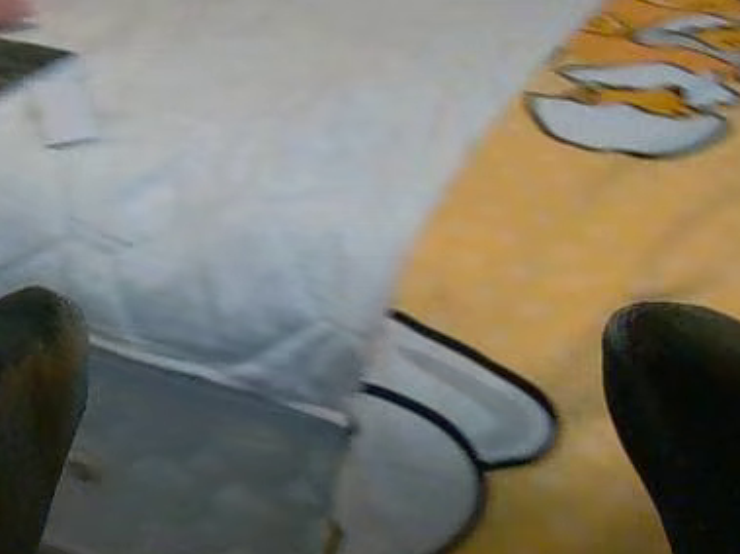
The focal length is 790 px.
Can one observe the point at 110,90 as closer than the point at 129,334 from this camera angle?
No

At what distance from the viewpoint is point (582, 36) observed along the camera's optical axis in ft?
2.615

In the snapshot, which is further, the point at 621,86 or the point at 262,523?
the point at 621,86

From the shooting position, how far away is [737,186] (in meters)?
0.479

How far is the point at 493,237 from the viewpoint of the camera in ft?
1.542

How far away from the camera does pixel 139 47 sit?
2.540 ft

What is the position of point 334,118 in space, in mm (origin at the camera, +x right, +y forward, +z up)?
(-29, 618, 125)

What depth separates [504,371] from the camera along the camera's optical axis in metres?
0.412

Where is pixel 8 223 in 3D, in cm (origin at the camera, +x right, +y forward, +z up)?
(-24.8, 51.6, 3.7)

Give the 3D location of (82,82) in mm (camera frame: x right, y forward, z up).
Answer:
(-258, 679, 175)

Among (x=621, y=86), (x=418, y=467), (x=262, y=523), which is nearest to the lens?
(x=418, y=467)

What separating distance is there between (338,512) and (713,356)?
372 millimetres

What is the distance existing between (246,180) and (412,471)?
9.05 inches

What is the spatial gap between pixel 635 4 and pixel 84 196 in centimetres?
69.9

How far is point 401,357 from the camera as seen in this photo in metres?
0.430

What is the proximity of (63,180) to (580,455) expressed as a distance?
383 millimetres

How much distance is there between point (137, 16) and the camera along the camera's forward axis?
0.882 meters

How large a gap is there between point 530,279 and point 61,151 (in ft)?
1.159

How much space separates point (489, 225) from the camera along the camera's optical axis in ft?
1.570

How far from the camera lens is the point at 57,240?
1.656 feet

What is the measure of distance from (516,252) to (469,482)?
0.132m

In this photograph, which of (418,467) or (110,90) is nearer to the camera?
(418,467)

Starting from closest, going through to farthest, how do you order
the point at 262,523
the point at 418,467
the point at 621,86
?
1. the point at 418,467
2. the point at 262,523
3. the point at 621,86
